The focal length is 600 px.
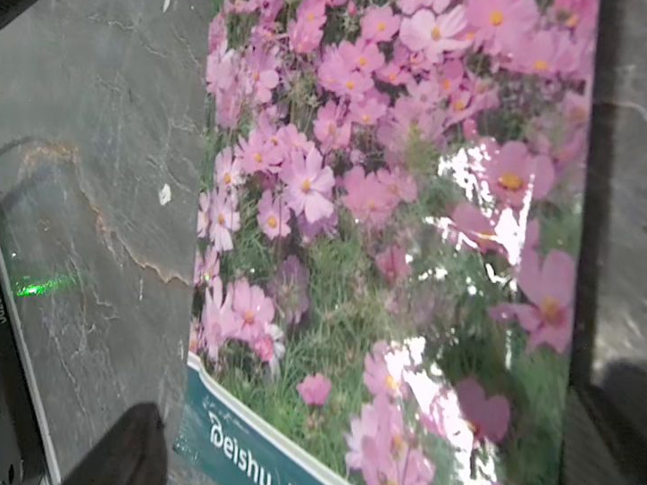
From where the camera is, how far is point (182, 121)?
0.192m

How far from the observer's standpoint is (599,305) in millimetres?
97

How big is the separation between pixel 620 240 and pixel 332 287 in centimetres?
6.6

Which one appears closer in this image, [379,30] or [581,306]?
[581,306]

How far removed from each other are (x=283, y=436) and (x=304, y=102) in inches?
3.06

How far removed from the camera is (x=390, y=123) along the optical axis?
12.2 cm

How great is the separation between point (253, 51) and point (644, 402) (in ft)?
0.369

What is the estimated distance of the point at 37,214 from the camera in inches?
11.96

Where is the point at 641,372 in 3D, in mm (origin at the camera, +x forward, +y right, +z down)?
(93, 48, 18)

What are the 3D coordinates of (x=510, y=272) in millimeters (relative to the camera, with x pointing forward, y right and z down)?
(108, 33, 4)

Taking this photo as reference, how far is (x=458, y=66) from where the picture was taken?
4.25 inches

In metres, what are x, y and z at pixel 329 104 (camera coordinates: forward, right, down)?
(0.134, 0.001, -0.030)

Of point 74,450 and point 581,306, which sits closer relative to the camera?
point 581,306

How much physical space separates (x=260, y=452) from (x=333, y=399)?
3.5 centimetres

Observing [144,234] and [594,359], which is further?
[144,234]

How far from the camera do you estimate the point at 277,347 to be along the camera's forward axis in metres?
0.159

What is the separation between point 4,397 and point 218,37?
0.231 m

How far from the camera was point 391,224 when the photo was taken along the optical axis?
126 mm

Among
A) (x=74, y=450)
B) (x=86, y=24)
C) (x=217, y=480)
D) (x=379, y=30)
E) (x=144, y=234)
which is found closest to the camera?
(x=379, y=30)

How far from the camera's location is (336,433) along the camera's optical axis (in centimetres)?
14.7

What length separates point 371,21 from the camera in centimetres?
12.2

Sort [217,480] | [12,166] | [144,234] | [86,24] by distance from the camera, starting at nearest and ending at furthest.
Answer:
[217,480] → [144,234] → [86,24] → [12,166]

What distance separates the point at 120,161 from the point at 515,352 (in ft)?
0.551
